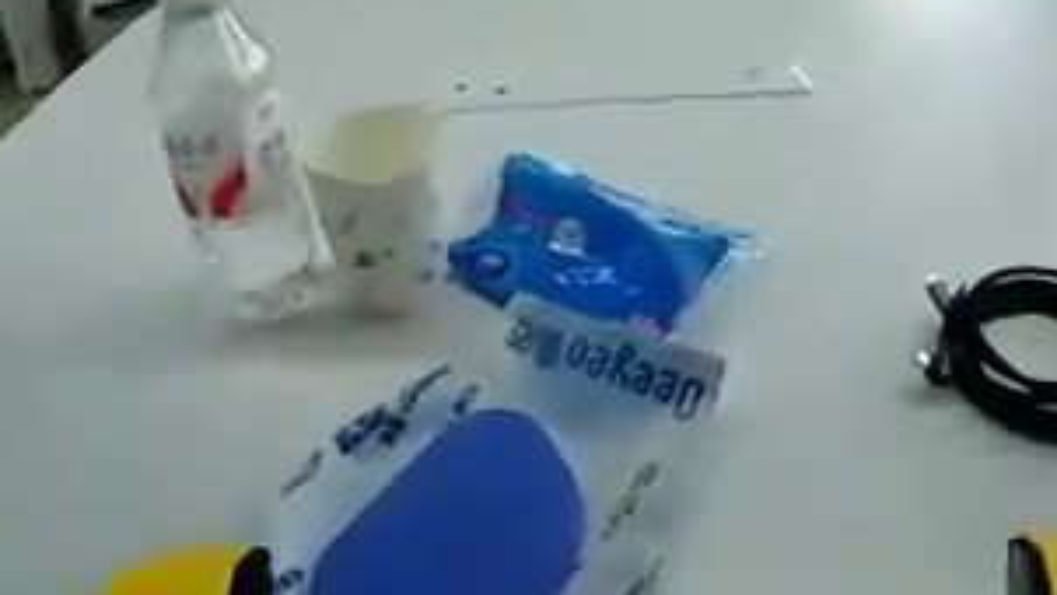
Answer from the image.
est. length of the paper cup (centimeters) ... 9.5
